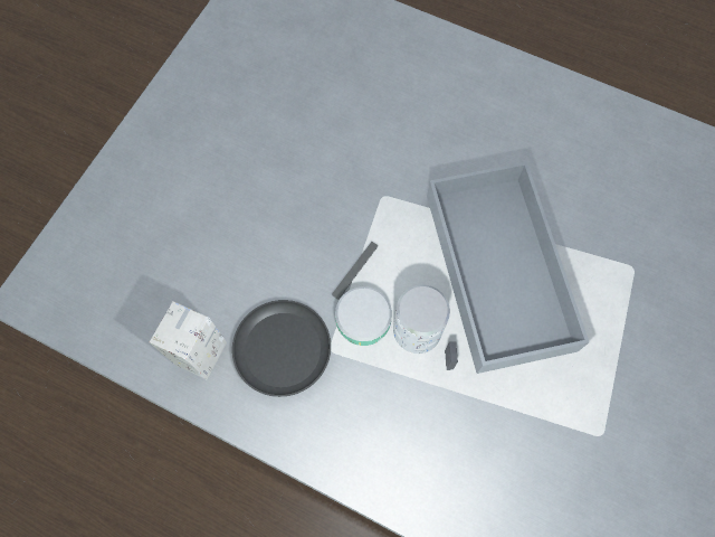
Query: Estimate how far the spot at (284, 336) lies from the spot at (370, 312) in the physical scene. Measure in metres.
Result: 0.14
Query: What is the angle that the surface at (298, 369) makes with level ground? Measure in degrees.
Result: 0
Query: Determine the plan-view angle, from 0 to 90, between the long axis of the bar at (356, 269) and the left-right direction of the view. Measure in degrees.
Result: 55
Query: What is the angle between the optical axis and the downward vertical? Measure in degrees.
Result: 21
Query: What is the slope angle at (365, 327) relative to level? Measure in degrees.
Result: 0
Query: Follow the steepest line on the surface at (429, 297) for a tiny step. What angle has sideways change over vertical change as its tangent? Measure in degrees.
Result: 90
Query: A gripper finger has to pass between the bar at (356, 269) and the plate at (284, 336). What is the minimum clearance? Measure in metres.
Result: 0.04
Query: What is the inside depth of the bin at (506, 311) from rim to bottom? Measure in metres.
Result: 0.05
